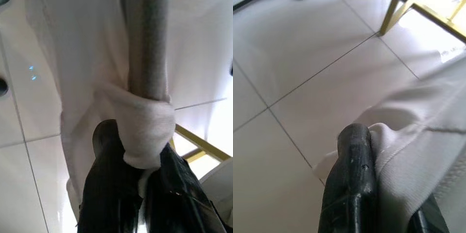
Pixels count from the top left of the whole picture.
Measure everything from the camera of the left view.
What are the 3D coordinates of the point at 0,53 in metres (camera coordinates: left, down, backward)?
(0.370, -0.201, -0.591)

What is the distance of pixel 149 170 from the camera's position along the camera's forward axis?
0.202 feet

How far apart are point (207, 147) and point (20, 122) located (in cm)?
64.7

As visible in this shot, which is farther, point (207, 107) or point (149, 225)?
point (207, 107)

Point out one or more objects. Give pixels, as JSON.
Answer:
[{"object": "grey hanger bar", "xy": [147, 48]}]

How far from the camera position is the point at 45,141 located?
719 mm

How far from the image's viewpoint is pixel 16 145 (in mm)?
691

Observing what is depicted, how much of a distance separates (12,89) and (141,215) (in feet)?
2.233

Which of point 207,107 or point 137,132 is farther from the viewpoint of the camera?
point 207,107

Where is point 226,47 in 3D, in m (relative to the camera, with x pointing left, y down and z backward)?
(-0.464, -0.292, -0.847)

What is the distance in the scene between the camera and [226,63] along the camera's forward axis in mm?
854

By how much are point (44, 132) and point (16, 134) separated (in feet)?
0.317

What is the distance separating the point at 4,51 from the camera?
592 millimetres

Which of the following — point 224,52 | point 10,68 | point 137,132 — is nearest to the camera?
point 137,132

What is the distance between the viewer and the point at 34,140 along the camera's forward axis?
2.308 ft

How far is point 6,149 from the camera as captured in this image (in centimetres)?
68.4

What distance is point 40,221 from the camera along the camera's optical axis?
806 mm

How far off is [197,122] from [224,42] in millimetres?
355
